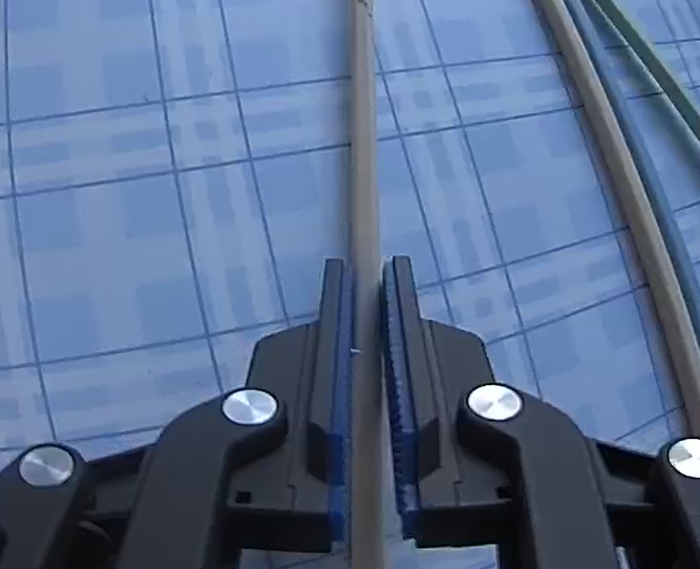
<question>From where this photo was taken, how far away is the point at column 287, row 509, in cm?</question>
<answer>7.6 cm or so.</answer>
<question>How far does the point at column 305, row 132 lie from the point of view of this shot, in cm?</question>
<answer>14.0 cm.</answer>
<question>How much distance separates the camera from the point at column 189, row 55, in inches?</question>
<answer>It's 5.3 in away.</answer>
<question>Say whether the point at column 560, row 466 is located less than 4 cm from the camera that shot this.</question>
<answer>No.</answer>
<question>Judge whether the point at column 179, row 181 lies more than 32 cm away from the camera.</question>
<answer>No.</answer>
